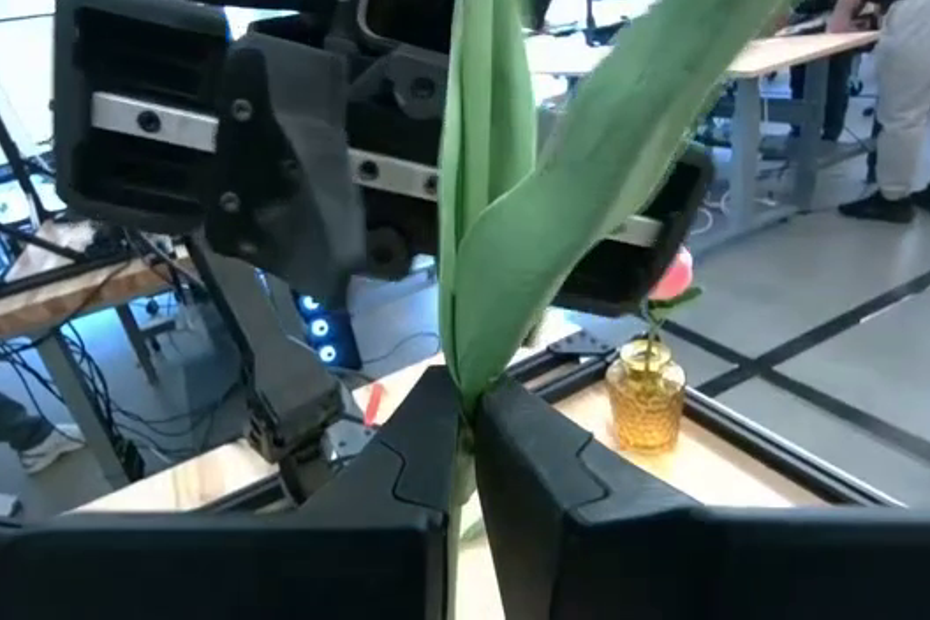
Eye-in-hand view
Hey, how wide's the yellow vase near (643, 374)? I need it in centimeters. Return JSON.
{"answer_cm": 6.6}
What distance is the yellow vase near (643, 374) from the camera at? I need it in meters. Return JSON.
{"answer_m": 0.535}
